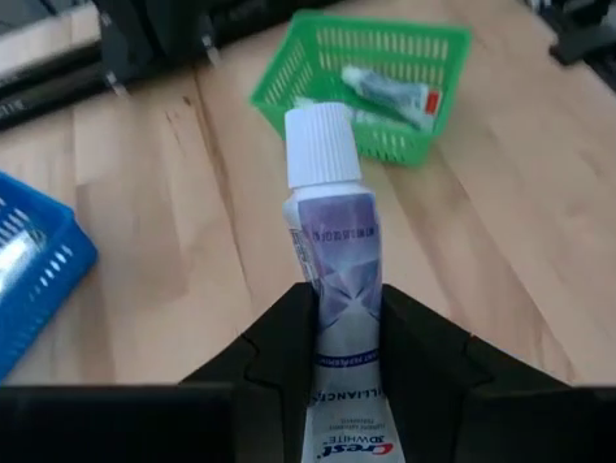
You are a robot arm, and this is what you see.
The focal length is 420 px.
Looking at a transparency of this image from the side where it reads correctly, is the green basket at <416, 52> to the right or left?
right
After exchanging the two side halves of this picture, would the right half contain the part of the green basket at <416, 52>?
no
